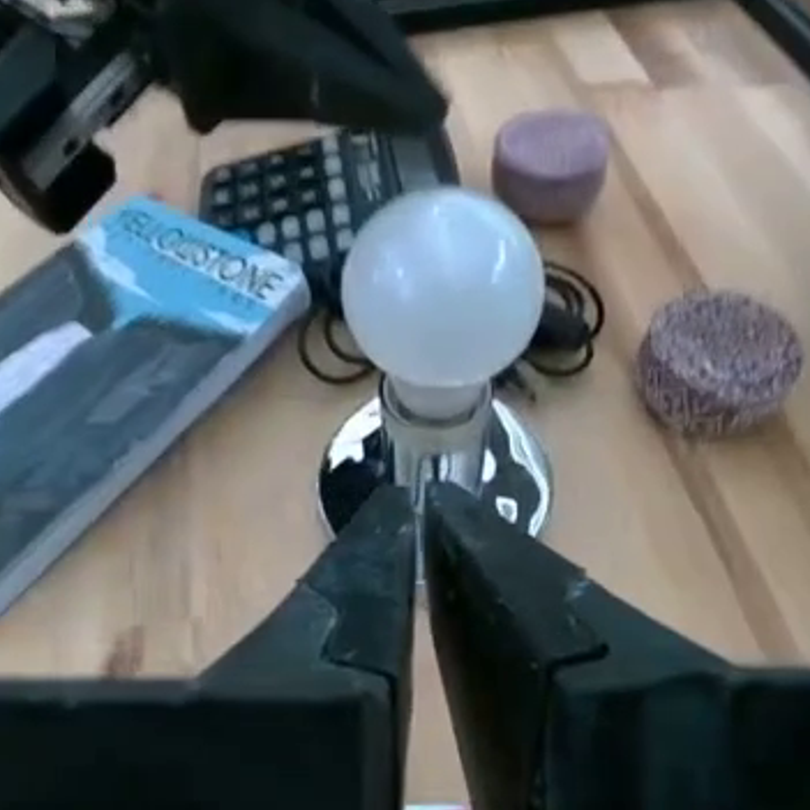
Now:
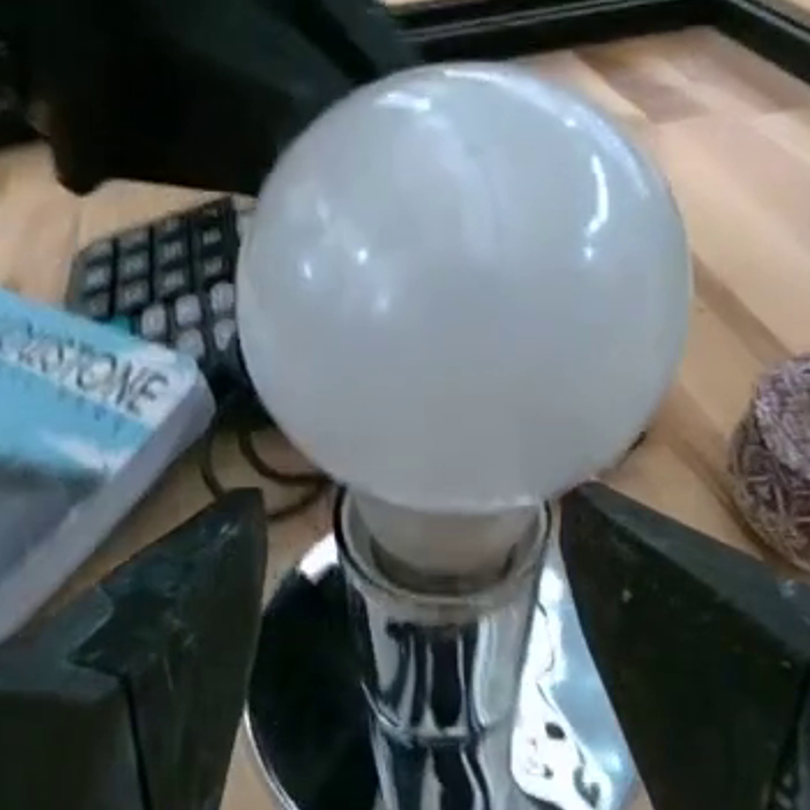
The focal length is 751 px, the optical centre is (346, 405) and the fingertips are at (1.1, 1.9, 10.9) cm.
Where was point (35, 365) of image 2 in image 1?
[188, 261]
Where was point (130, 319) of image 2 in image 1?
[250, 230]
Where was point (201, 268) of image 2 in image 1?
[299, 196]
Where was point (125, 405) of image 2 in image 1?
[254, 292]
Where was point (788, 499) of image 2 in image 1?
[659, 379]
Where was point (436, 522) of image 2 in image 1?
[430, 392]
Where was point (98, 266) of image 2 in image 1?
[222, 187]
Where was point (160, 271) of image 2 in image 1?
[269, 195]
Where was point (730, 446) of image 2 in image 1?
[639, 343]
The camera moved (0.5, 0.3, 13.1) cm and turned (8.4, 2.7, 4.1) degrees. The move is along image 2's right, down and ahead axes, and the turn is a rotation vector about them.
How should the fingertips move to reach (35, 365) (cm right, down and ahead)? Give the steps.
Same point in image 1: (188, 261)
Lens distortion: small
Without the rotation = (188, 261) rotated by (-8.4, -2.7, -4.1) degrees = (148, 385)
Disparity in x = 148 - 35 = 113 px
Pixels from centre = 148 - 346 = -198 px
Depth = (focal length * move right - pixels from centre * move ahead) / disparity = (751 * 0.5 - (-198) * 13.1) / 113 = (375.5 - (-2593.8)) / 113 = 2969.3 / 113 = 26.3 cm
Right of the camera = (x - centre x) * depth / focal length = (35 - 346) * 26.3 / 751 = -10.9 cm
Down from the camera = (y - centre y) * depth / focal length = (365 - 405) * 26.3 / 751 = -1.4 cm
Offset = (right, down, depth) - fingertips = (-10.9, -1.4, 26.3) - (1.1, 1.9, 10.9) = (-12.0, -3.3, 15.4) cm
Would the fingertips close on that exact spot? no
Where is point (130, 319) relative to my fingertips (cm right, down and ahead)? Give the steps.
Same point in image 1: (250, 230)
Lens distortion: small
Without the rotation = (250, 230) rotated by (-8.4, -2.7, -4.1) degrees = (208, 350)
Disparity in x = 208 - 130 = 78 px
Pixels from centre = 208 - 346 = -138 px
Depth = (focal length * move right - pixels from centre * move ahead) / disparity = (751 * 0.5 - (-138) * 13.1) / 78 = (375.5 - (-1807.8)) / 78 = 2183.3 / 78 = 28.0 cm
Right of the camera = (x - centre x) * depth / focal length = (130 - 346) * 28.0 / 751 = -8.1 cm
Down from the camera = (y - centre y) * depth / focal length = (319 - 405) * 28.0 / 751 = -3.2 cm
Offset = (right, down, depth) - fingertips = (-8.1, -3.2, 28.0) - (1.1, 1.9, 10.9) = (-9.2, -5.1, 17.1) cm
Would the fingertips close on that exact spot? no
